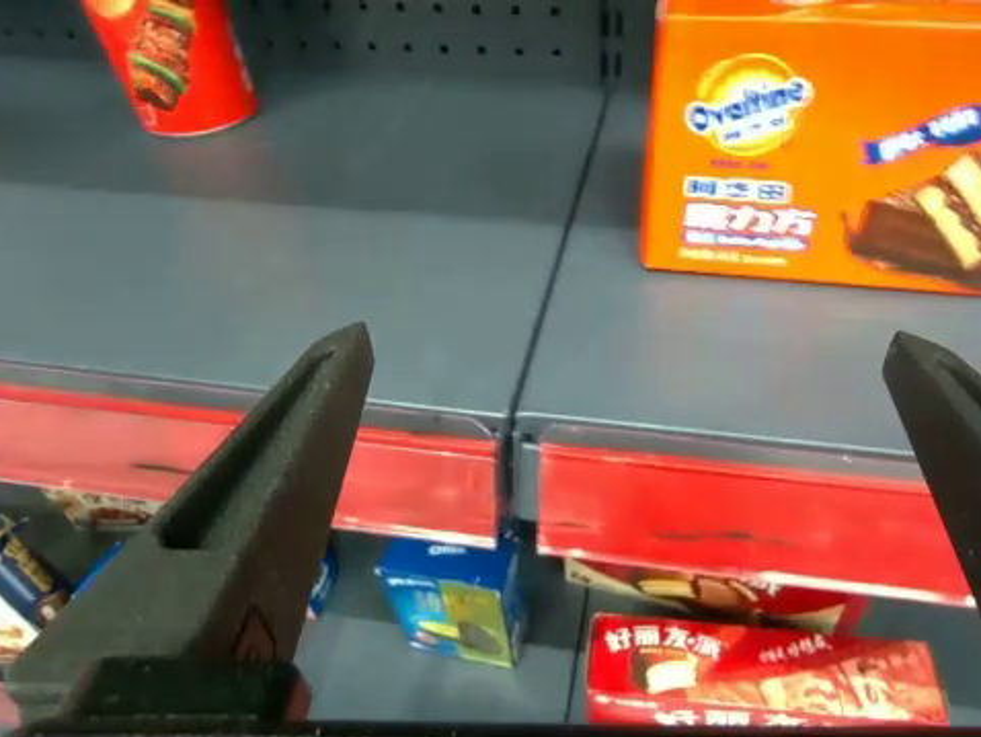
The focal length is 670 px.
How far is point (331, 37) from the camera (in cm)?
44.2
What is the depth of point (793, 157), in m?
0.230
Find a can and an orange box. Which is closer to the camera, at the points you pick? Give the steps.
Can: pixel (167, 37), depth: about 34.9 cm
Orange box: pixel (906, 144), depth: about 22.3 cm
Comparison: 22.3 < 34.9
Answer: orange box
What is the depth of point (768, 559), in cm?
21.9
